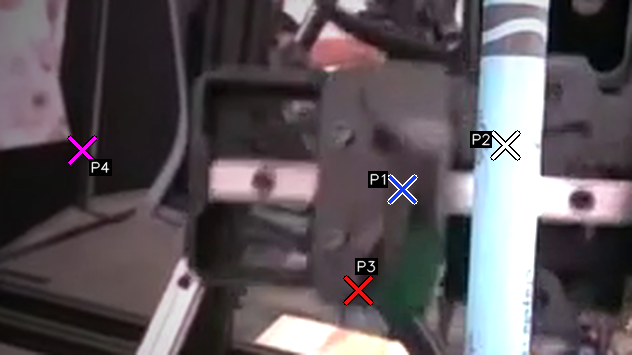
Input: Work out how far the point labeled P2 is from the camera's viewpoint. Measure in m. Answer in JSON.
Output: {"answer_m": 0.105}
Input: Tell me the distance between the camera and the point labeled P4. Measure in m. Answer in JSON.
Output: {"answer_m": 3.331}
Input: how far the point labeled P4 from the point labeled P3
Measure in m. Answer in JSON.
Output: {"answer_m": 3.286}
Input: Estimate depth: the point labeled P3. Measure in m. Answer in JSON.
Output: {"answer_m": 0.180}
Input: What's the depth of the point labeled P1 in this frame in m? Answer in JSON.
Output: {"answer_m": 0.177}
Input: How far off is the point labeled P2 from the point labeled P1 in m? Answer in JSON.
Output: {"answer_m": 0.073}
